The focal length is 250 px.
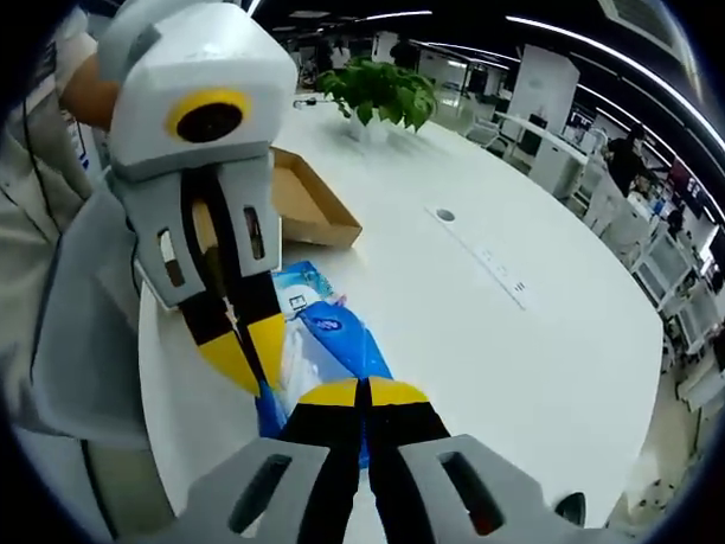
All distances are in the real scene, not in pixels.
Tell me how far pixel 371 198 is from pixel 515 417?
0.473 metres

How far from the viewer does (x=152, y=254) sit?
0.080m

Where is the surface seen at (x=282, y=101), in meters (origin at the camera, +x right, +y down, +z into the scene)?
(-0.028, -0.059, 0.069)

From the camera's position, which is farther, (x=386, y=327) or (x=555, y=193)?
(x=555, y=193)

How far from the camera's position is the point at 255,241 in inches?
4.75

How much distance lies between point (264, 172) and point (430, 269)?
1.044ft

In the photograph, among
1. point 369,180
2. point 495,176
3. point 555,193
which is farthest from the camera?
point 555,193

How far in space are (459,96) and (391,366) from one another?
6.217 m

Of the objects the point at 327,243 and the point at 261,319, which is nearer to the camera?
the point at 261,319

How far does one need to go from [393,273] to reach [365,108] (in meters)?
0.497

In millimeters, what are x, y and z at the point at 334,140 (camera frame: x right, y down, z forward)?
(-92, -434, 741)

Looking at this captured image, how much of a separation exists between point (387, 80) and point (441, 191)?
1.189ft

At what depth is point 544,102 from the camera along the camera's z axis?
3.061 m

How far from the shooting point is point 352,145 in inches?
28.43

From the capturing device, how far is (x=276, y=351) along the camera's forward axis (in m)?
0.122

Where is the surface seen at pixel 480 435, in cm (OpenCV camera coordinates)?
(13.6, 19.0, 22.0)

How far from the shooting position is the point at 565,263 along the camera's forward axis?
0.441m

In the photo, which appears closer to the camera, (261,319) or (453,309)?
(261,319)

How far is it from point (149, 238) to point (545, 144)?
326.3 centimetres

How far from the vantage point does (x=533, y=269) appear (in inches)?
16.29

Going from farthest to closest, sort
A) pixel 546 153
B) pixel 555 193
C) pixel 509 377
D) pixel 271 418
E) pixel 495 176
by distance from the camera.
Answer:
1. pixel 555 193
2. pixel 546 153
3. pixel 495 176
4. pixel 509 377
5. pixel 271 418

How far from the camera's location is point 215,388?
0.762ft

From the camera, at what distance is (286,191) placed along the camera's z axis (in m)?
0.432
